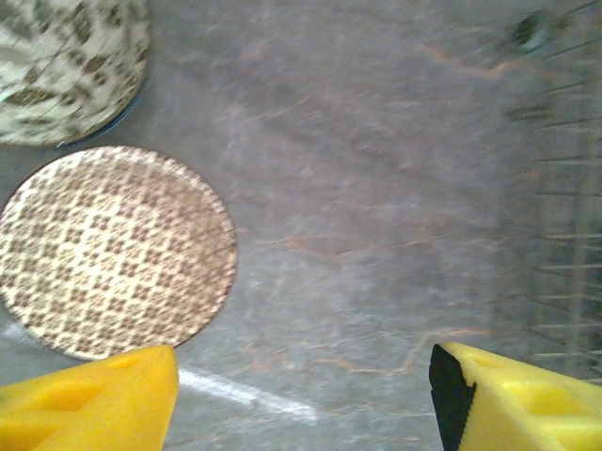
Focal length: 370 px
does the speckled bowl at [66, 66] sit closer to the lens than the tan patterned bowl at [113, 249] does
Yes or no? yes
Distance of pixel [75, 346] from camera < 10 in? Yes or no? yes
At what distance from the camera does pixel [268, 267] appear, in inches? approximately 11.3 in
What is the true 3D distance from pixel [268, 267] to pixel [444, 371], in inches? approximately 8.3 in
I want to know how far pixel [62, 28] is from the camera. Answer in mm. approximately 203 mm
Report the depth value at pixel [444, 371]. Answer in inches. approximately 3.3 in
